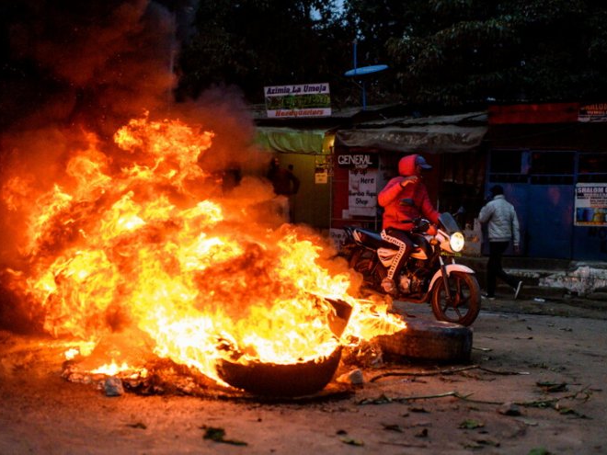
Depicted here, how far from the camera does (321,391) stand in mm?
5858

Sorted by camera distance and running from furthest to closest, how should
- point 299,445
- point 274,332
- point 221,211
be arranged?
point 221,211, point 274,332, point 299,445

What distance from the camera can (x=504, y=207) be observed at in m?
13.2

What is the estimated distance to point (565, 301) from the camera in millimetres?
13291

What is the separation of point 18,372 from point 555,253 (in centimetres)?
1137

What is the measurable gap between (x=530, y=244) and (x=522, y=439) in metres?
10.6

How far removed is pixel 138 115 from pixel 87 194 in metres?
1.97

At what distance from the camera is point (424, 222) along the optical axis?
9.29m

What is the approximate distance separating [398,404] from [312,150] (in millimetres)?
12080

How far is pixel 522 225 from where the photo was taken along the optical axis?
14.9 metres

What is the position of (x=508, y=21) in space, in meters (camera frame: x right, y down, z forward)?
(5.07, -5.10, 17.75)

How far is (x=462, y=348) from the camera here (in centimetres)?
704

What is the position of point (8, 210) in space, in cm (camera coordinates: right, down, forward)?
(-329, -18, 810)

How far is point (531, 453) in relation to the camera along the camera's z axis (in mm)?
4521

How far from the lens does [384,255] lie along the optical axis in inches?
378

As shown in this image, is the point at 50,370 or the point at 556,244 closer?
the point at 50,370

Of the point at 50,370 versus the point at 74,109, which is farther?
the point at 74,109

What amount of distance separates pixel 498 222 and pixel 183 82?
11634 millimetres

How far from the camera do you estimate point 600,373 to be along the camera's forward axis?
6962 mm

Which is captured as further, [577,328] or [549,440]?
[577,328]

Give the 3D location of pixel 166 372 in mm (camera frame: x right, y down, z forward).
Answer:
(-1144, 1210, 6015)

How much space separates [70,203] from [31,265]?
2.62ft

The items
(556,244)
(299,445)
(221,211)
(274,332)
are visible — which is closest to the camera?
(299,445)
